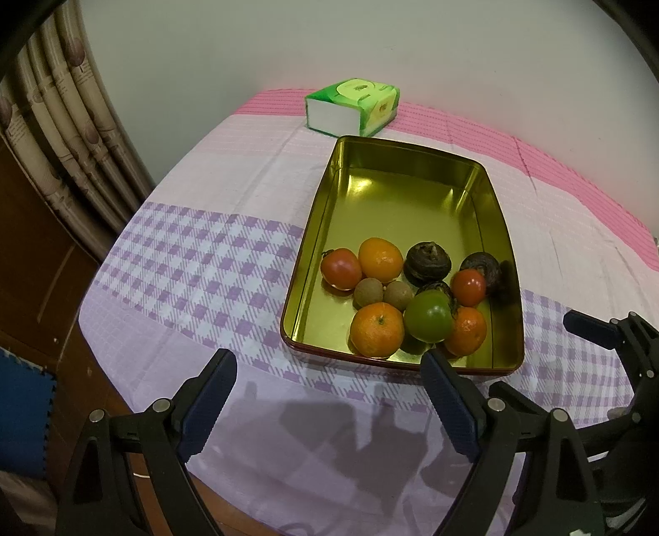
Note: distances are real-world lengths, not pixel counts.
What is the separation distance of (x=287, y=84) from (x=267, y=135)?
0.785 ft

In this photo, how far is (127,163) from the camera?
0.737 m

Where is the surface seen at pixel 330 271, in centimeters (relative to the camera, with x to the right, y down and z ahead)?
(0.1, 0.3, 20.7)

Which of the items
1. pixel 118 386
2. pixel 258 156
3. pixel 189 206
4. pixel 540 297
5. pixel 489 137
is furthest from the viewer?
pixel 489 137

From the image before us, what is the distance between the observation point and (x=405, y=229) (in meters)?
0.257

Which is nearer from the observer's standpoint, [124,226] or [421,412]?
[421,412]

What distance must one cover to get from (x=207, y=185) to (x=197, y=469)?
0.323 metres

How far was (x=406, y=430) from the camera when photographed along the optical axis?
162 millimetres

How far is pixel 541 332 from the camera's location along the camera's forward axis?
0.194 meters

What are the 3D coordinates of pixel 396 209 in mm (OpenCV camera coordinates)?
(74, -65, 271)

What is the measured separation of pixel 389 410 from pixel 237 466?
12.9cm

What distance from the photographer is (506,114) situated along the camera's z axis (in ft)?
1.208

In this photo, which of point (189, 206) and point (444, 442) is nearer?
point (444, 442)

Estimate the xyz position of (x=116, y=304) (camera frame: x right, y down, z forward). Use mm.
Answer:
(-242, 37, 215)

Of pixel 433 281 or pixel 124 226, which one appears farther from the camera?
pixel 124 226

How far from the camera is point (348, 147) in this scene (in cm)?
27.9

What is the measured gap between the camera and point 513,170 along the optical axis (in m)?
0.332

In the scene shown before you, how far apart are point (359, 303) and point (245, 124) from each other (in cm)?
38.8

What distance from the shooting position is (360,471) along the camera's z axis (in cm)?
14.6

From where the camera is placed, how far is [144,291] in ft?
0.736

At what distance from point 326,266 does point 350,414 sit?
11.8 centimetres

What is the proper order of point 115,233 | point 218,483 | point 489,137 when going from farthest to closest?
point 115,233 → point 489,137 → point 218,483

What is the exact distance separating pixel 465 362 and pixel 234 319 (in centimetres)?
20.2
